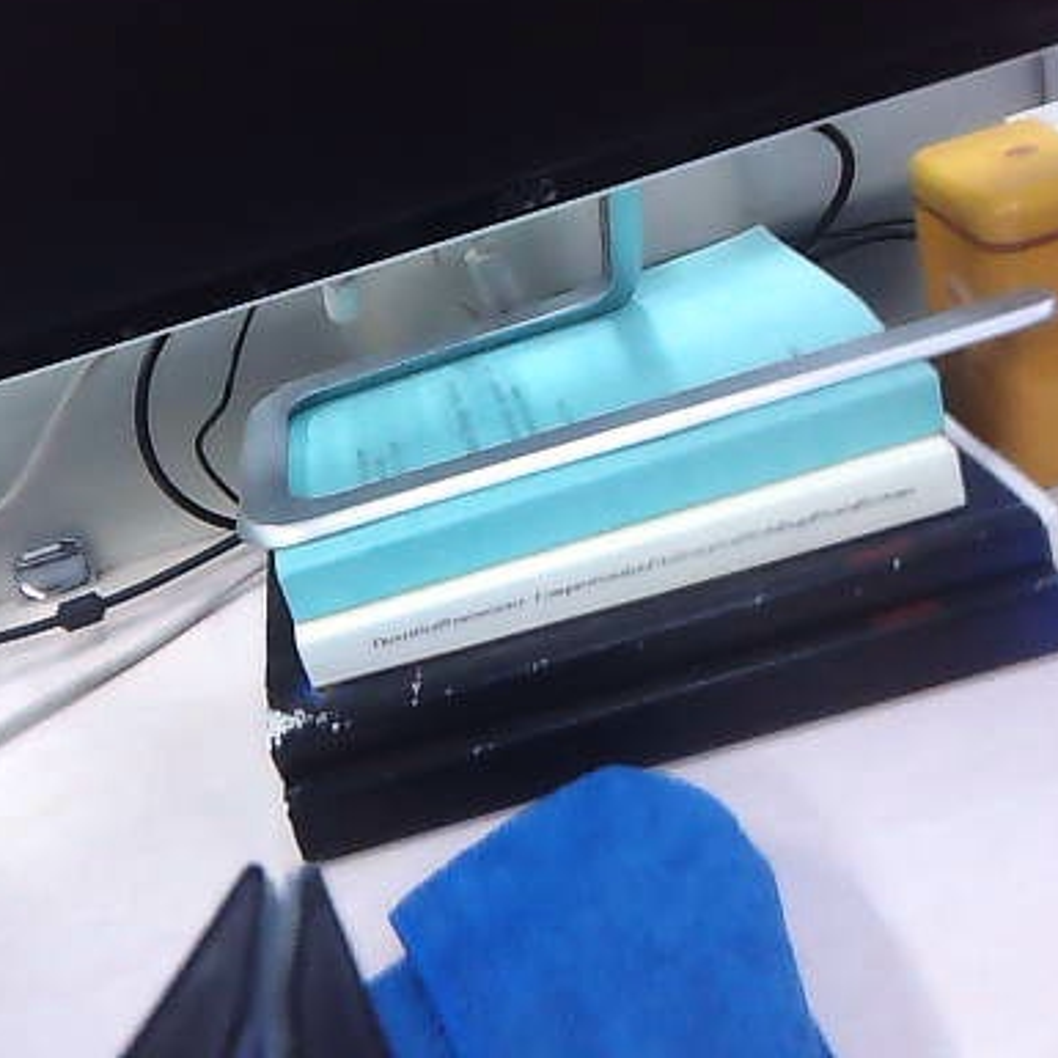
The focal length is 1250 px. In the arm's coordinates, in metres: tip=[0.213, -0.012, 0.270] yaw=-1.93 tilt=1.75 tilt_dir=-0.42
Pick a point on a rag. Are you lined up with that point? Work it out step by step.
Rag: pixel (603, 921)
Spot straight below the gripper: below the picture
Error right in the picture ~ 0.000 m
Error up in the picture ~ 0.215 m
Picture right, in the arm's axes = (cos(yaw), sin(yaw)) = (cos(-1.93), sin(-1.93)) = (-0.352, -0.936)
Picture up, in the arm's axes = (-sin(yaw), cos(yaw)) = (0.936, -0.352)
Move = error right * picture right + error up * picture up = 0.000 * (-0.352, -0.936) + 0.215 * (0.936, -0.352) = (0.201, -0.076) m
Target = tip + move = (0.213, -0.012) + (0.201, -0.076) = (0.414, -0.088) m
Length of the move = sqrt(0.201**2 + (-0.076)**2) = 0.215 m
Lined up (within 0.02 m)? 0.215 >= 0.02, so no
